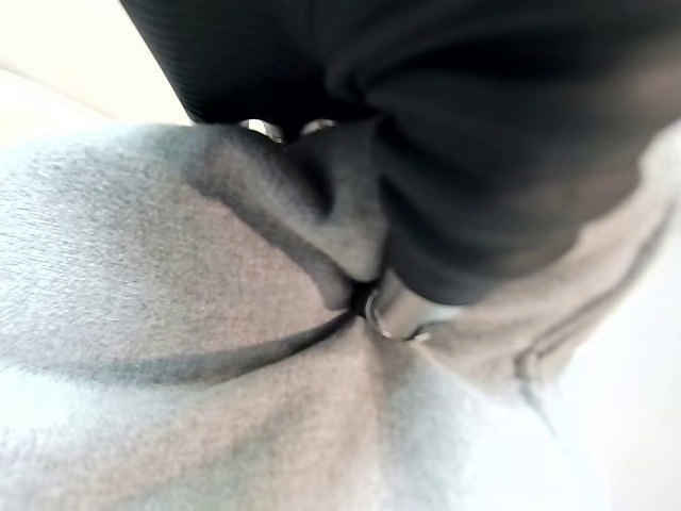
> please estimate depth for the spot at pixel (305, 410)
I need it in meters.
0.084 meters
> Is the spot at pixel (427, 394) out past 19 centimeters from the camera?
no
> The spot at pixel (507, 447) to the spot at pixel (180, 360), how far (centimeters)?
9.6 centimeters
